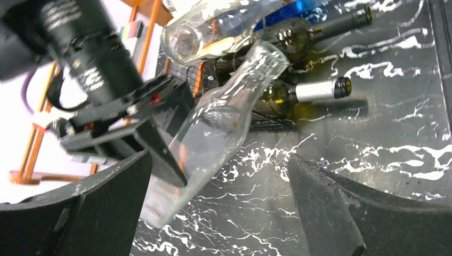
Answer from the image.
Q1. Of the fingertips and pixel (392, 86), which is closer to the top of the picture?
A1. Pixel (392, 86).

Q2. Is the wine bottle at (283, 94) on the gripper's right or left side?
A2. Right.

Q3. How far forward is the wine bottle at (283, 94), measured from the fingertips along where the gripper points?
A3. 18.5 centimeters.

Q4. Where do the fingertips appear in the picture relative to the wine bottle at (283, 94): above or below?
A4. Below.

